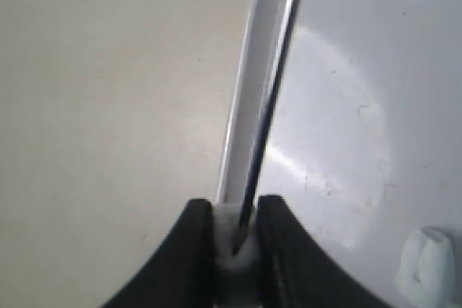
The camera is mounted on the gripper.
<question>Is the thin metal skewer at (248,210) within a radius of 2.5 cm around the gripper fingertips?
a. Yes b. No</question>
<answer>a.</answer>
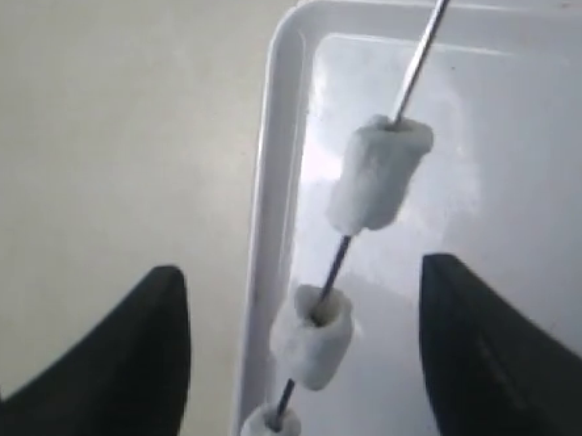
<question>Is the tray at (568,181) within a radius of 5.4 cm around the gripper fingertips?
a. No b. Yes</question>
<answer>a.</answer>
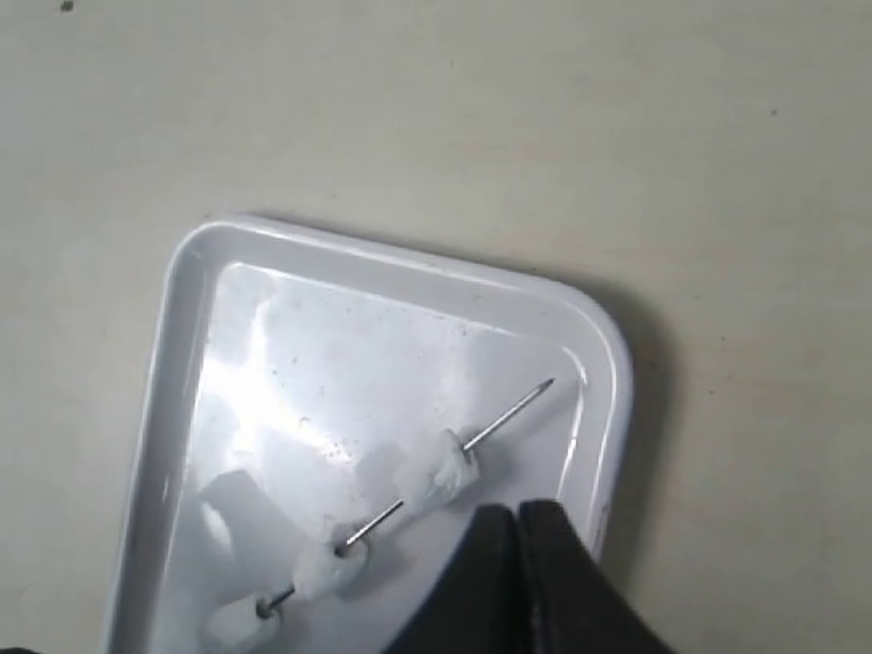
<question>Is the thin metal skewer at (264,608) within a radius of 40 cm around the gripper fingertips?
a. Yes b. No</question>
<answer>a.</answer>
